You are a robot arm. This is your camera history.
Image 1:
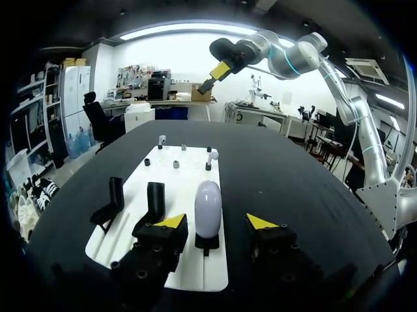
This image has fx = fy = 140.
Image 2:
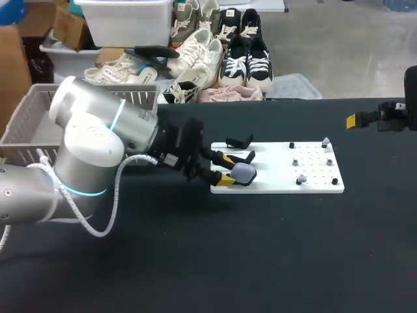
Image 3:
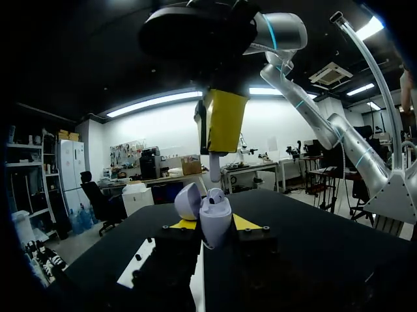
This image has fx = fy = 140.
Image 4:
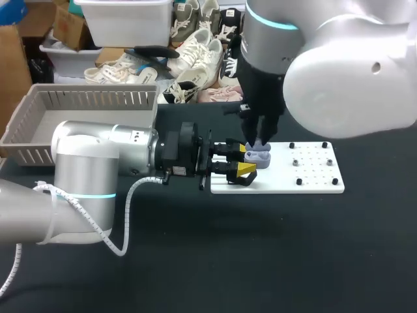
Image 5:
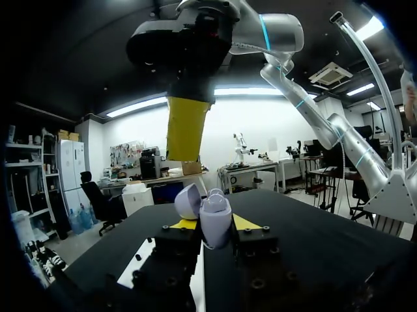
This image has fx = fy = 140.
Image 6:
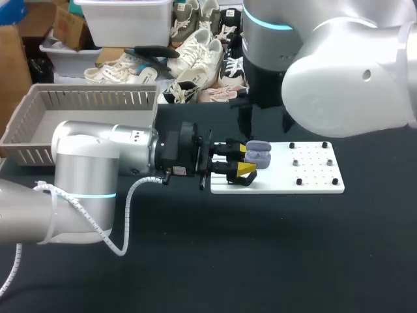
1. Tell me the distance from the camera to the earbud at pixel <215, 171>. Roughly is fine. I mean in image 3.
0.10 meters
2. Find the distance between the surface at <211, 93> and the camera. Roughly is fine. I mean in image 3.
0.08 meters
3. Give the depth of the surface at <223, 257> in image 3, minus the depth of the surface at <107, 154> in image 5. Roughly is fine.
-2.65 meters
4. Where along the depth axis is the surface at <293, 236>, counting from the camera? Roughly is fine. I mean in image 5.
0.24 meters
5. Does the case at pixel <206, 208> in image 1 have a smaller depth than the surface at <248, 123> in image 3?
yes
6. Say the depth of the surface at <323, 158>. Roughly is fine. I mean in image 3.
0.87 meters
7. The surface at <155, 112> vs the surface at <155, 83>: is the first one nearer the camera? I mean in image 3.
no
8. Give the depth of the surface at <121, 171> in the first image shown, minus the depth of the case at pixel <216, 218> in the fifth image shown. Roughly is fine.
0.14 meters
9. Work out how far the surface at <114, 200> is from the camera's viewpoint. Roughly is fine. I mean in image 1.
0.13 meters
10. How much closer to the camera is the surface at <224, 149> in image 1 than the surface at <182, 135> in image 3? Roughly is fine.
2.73 meters
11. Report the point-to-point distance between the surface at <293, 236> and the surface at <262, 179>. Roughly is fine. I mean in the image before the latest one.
2.96 meters
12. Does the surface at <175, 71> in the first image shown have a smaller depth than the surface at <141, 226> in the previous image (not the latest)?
no
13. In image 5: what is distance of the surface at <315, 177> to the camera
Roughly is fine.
2.75 meters
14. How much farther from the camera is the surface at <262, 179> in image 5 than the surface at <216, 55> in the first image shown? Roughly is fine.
2.78 meters
